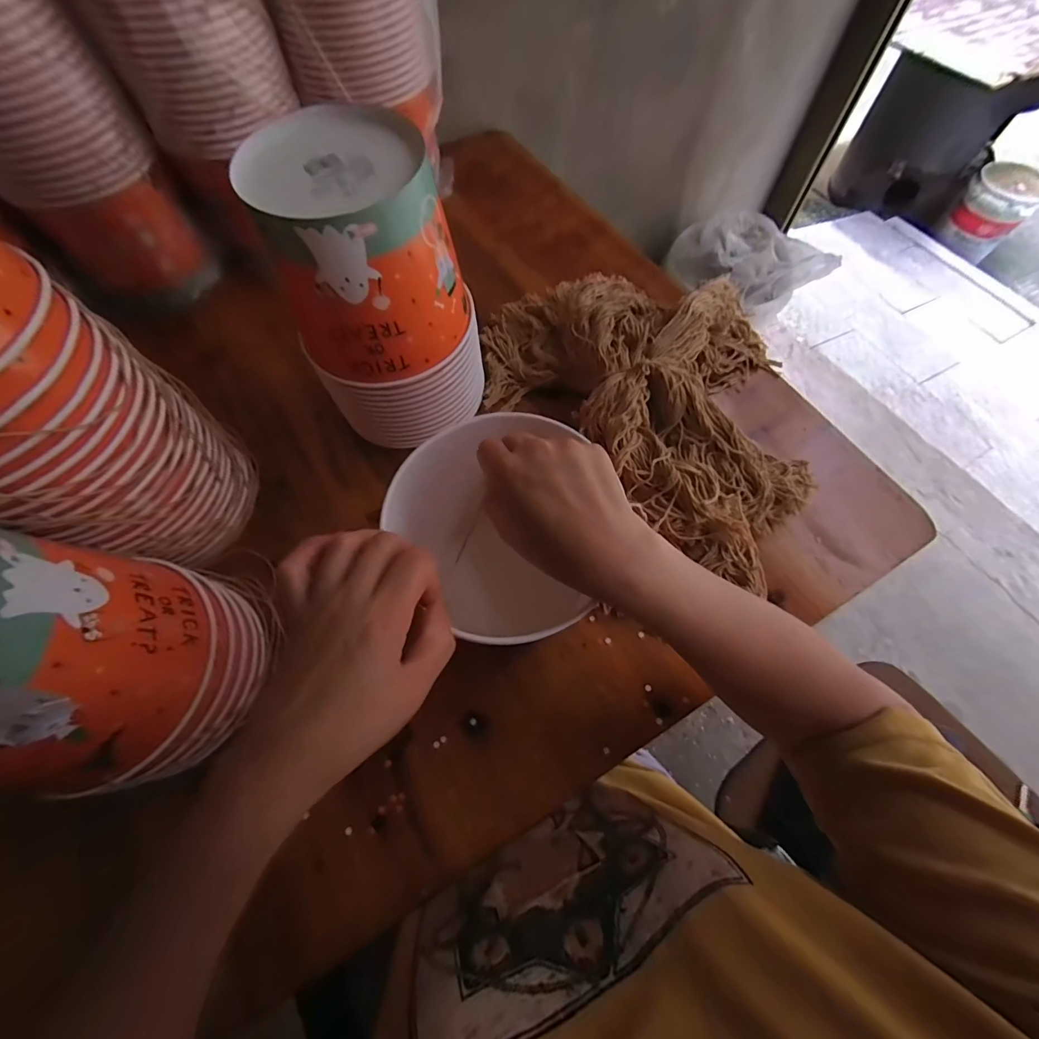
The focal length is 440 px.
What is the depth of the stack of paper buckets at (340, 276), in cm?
40.2
